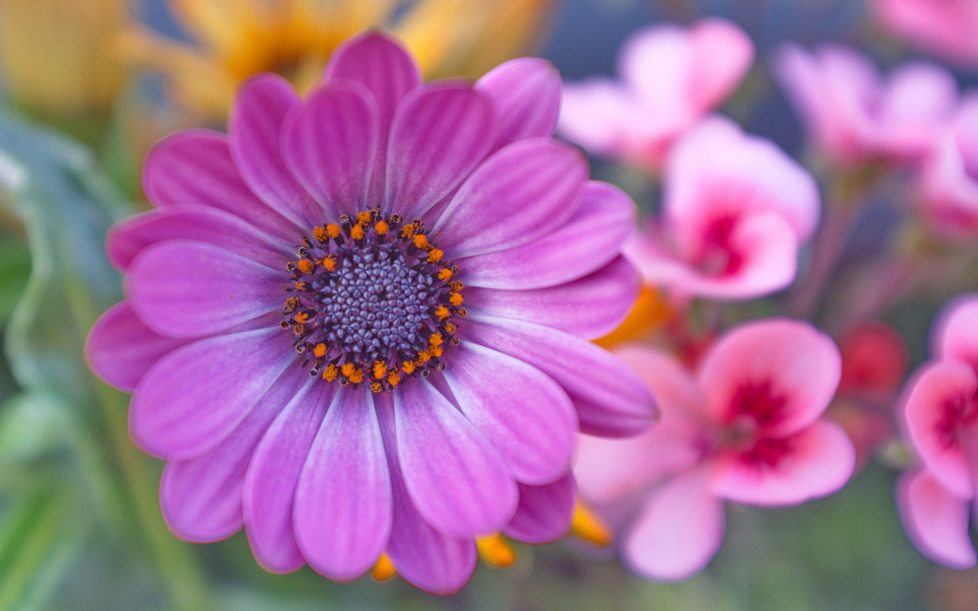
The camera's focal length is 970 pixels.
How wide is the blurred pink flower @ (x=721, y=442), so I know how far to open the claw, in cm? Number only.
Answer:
3.6
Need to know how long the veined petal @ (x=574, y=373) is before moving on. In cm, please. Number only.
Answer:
2.2
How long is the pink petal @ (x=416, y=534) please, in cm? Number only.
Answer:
2.2
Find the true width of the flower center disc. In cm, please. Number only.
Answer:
2.0
